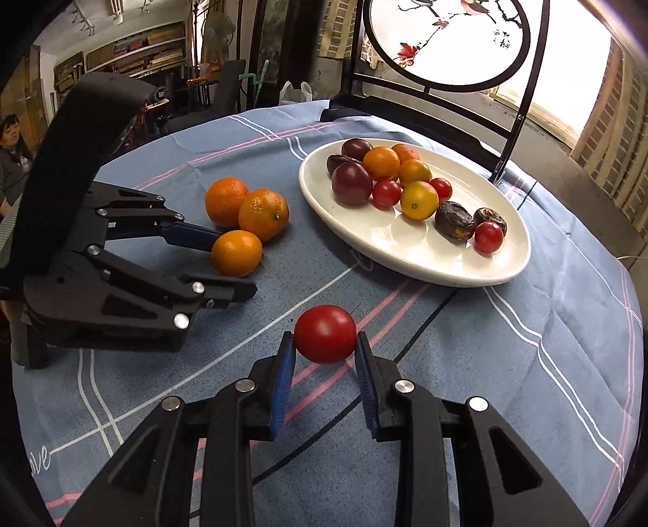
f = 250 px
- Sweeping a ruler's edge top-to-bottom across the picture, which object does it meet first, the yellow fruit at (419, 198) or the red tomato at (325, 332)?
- The yellow fruit
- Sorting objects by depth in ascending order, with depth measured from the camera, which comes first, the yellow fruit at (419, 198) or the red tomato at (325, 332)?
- The red tomato
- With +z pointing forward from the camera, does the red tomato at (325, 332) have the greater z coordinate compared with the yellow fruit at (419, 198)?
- No
